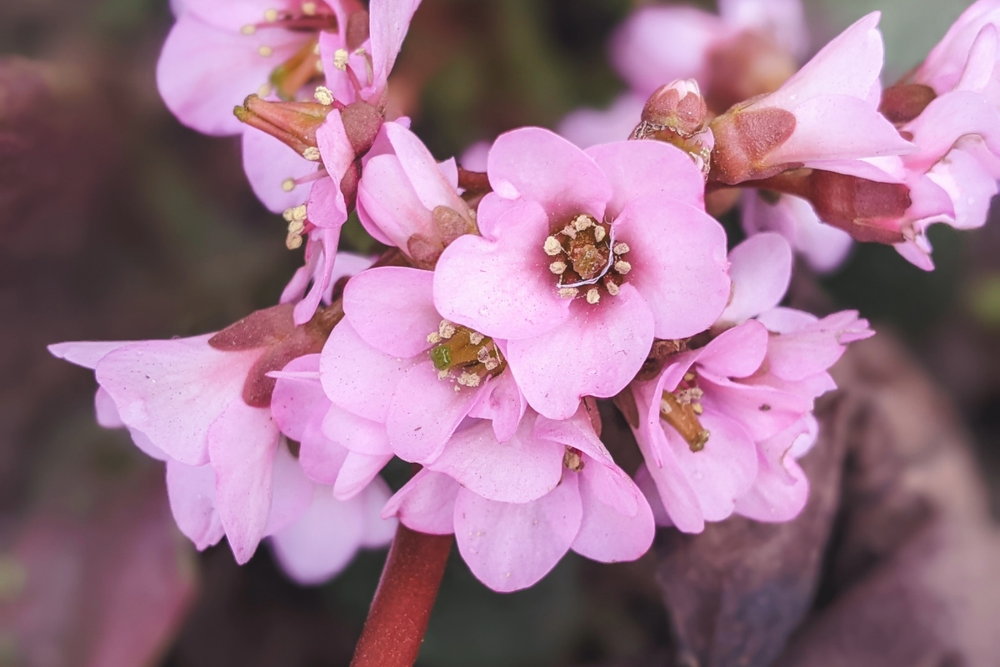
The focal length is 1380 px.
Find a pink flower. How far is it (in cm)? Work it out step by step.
Position in the image: (584, 262)
Edge pixels: (474, 330), (702, 186)
Size in pixels = √((702 - 474)² + (330 - 186)²) = 270 px
Actual size ≈ 2.0 cm
Distance = focal length · actual size / size in pixels = 1380 · 2.0 / 270 = 10.2 cm
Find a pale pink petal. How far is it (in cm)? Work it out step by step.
Position in the image: (174, 390)
Edge pixels: (98, 382), (242, 390)
Size in pixels = √((242 - 98)² + (390 - 382)²) = 144 px
Actual size ≈ 1.2 cm
Distance = focal length · actual size / size in pixels = 1380 · 1.2 / 144 = 11.5 cm
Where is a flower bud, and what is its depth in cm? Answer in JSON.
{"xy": [678, 120], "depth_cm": 10.7}
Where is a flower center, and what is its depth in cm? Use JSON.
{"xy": [587, 259], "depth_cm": 10.9}
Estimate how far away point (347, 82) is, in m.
0.11
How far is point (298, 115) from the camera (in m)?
0.11
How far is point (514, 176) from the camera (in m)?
0.10
